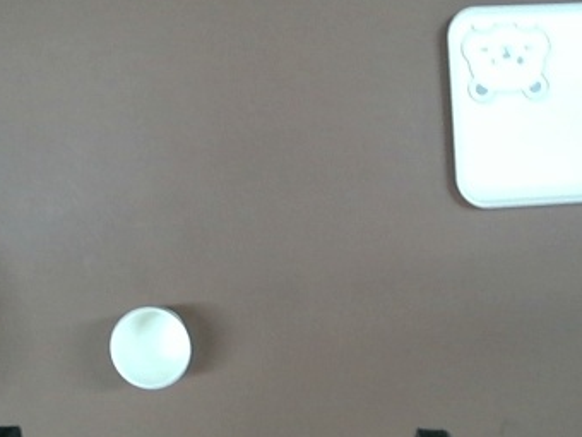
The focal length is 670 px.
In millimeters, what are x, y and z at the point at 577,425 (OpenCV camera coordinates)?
(325, 235, 765)

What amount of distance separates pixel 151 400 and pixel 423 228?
35.5 centimetres

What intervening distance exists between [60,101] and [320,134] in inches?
11.29

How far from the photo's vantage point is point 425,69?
748 millimetres

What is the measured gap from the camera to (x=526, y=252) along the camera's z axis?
76.0cm

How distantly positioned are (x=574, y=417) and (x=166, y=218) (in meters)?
0.511

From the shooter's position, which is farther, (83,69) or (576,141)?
(576,141)

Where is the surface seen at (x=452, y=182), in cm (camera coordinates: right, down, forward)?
(18.0, -4.1, 75.1)

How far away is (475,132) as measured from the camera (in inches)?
29.53

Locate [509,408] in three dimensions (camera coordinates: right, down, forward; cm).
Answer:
(24.5, 21.4, 75.8)

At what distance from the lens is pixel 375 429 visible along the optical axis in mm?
743

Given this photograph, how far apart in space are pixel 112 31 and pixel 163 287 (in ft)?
0.934

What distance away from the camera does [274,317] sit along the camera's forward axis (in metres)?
0.732

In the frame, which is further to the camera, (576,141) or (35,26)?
(576,141)

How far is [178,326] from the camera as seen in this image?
2.099 ft

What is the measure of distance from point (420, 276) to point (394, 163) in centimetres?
12.9

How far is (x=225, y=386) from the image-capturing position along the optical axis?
727 millimetres

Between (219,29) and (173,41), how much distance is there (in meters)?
0.052

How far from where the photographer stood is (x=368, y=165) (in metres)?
0.742

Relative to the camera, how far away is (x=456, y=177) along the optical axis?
2.455ft
